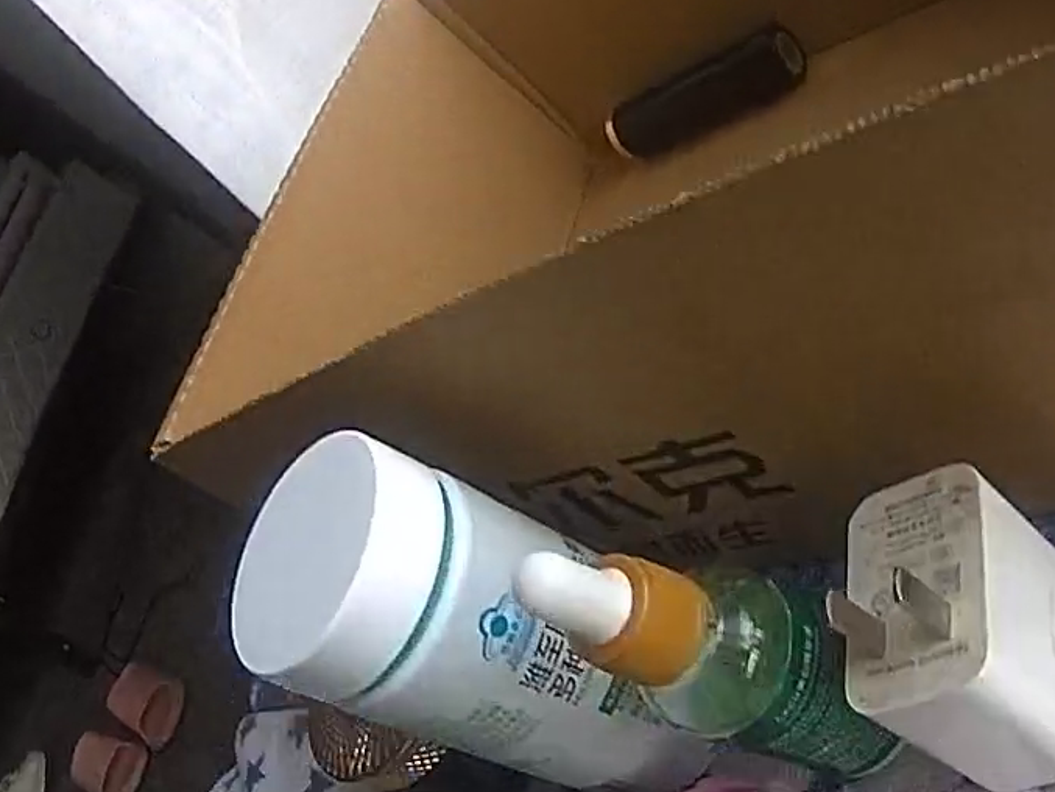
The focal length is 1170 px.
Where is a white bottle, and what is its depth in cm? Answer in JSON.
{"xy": [423, 621], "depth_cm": 19.7}
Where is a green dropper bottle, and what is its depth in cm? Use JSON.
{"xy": [719, 652], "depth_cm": 19.2}
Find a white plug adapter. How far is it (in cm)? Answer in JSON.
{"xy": [976, 644], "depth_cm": 16.5}
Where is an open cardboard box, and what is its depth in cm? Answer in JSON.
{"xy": [999, 325], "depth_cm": 18.5}
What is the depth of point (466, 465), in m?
0.267
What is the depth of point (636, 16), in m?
0.385
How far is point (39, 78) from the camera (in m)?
2.002
